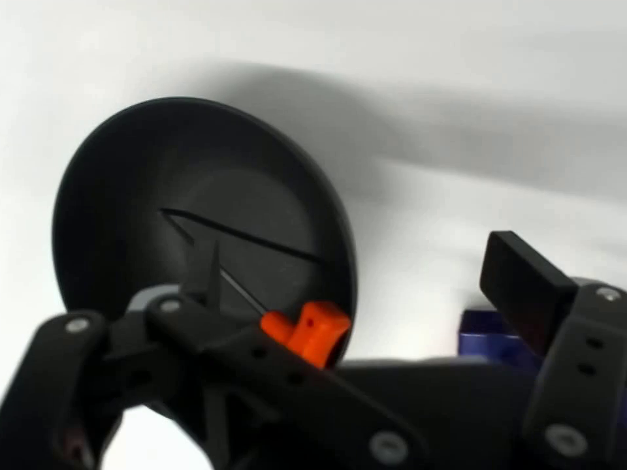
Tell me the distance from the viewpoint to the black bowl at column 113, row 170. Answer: I'd say 262 millimeters.
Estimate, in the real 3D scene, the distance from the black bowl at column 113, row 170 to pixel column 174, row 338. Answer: roughly 188 millimeters
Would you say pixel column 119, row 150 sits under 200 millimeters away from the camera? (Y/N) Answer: N.
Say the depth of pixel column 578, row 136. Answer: It's roughly 226 millimeters from the lens.
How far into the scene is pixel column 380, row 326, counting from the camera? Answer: It's 263 millimeters away.
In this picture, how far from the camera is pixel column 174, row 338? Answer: Looks like 103 millimeters.
